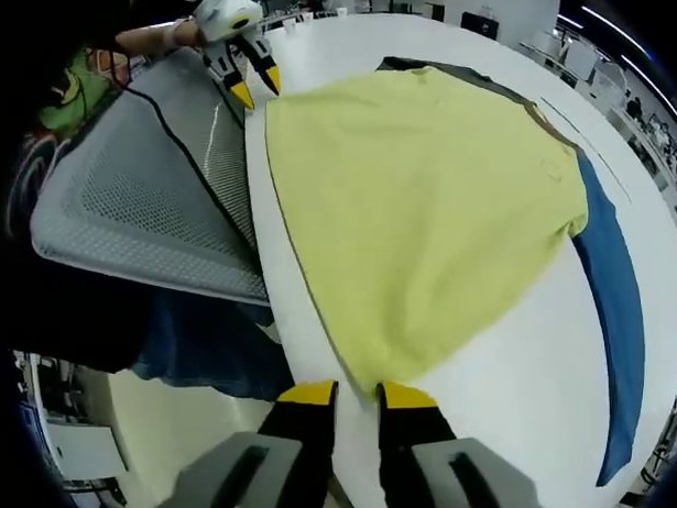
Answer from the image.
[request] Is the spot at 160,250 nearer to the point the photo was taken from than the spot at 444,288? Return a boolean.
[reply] True
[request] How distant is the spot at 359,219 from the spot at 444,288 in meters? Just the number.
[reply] 0.076
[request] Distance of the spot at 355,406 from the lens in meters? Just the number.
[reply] 0.112
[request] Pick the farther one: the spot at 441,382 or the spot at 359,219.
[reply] spot at 359,219
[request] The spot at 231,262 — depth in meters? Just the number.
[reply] 0.154
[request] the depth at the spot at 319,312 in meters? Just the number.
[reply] 0.140
